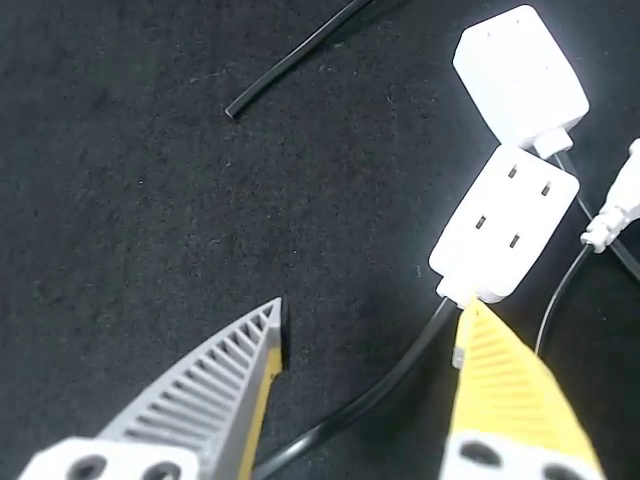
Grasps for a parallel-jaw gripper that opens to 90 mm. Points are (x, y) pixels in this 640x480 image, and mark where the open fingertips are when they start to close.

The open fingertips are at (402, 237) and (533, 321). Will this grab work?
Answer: Yes

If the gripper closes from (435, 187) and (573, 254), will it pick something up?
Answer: Yes

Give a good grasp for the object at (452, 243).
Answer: [[419, 213], [552, 290]]

